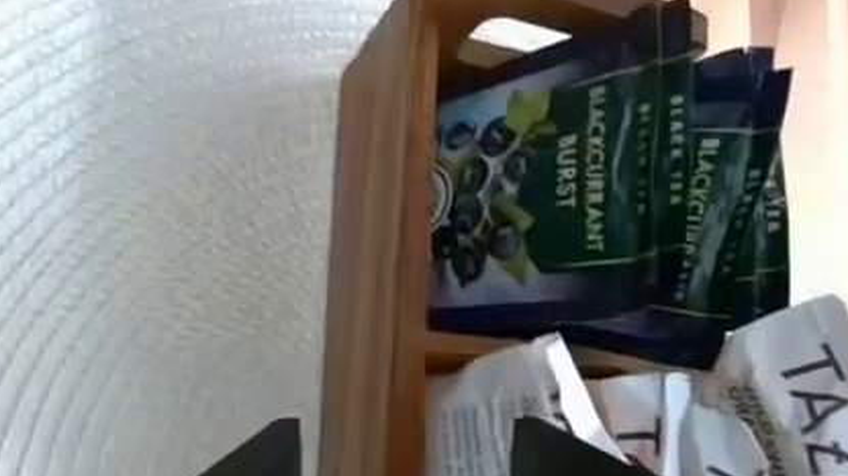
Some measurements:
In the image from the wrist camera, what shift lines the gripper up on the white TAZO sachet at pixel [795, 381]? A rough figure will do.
Needs 0.07 metres to the right and 0.00 metres up to point at the white TAZO sachet at pixel [795, 381].
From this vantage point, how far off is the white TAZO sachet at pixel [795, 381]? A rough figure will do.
The white TAZO sachet at pixel [795, 381] sits about 0.12 metres away.
